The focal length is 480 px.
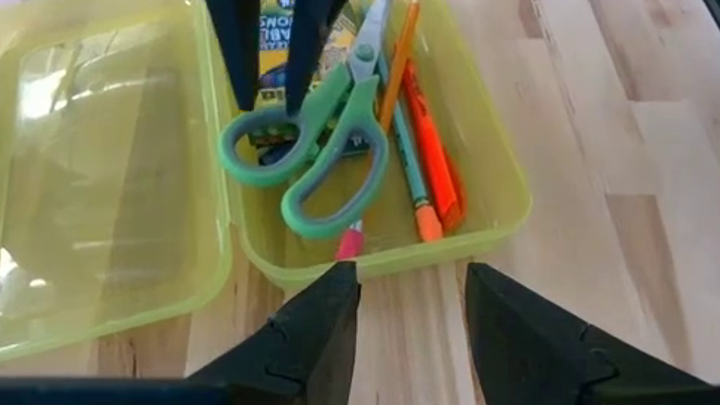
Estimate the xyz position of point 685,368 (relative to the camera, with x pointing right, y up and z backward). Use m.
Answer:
(0.154, -0.079, -0.220)

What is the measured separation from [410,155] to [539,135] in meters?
0.09

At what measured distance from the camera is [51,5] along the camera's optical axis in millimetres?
322

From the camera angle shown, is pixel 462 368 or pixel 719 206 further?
pixel 719 206

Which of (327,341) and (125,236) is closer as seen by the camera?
(327,341)

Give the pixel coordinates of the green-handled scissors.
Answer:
(349, 140)

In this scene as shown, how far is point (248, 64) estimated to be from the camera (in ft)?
0.55

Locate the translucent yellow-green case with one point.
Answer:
(501, 221)

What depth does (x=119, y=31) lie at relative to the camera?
12.30 inches

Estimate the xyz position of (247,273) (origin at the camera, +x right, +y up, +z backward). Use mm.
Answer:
(-55, -35, -236)

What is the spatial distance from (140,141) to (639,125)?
298mm

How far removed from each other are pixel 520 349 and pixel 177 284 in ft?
0.63

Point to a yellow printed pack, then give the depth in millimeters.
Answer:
(278,28), 282 millimeters

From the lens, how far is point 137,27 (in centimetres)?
31.5

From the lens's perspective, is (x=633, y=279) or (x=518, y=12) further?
(x=518, y=12)

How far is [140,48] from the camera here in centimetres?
30.6

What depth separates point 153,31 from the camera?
314 millimetres

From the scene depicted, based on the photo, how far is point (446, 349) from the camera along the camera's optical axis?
0.726 feet

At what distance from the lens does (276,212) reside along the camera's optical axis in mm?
251

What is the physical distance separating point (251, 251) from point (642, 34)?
309 millimetres
